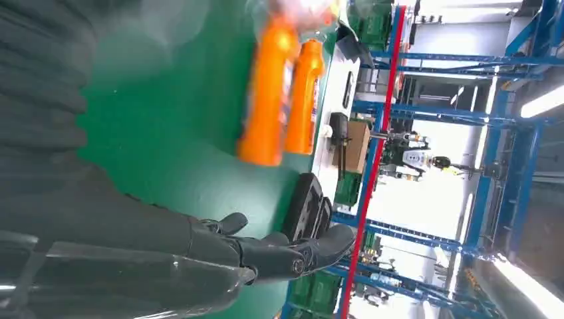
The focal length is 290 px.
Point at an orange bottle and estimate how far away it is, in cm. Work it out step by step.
Pixel: (298, 144)
Edges: (297, 153), (313, 39)
Size in the image = sqrt((313 - 297)^2 + (153 - 39)^2) = 115 px
Actual size ≈ 25.4 cm
Depth = focal length * actual size / size in the image = 290 * 25.4 / 115 = 64.1 cm
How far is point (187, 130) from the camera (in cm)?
38.7
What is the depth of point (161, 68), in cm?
32.7
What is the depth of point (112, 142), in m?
0.286
